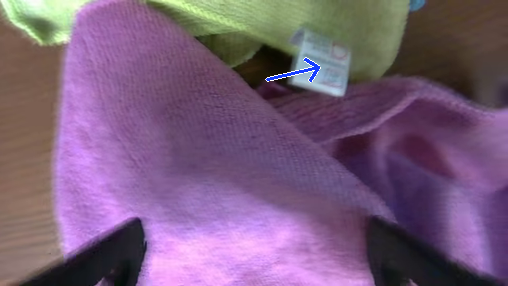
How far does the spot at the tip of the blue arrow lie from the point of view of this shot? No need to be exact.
4 inches
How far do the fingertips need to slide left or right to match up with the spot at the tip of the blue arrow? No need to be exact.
Right by 1 inch
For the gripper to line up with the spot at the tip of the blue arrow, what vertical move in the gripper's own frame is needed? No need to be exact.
Up by 2 inches
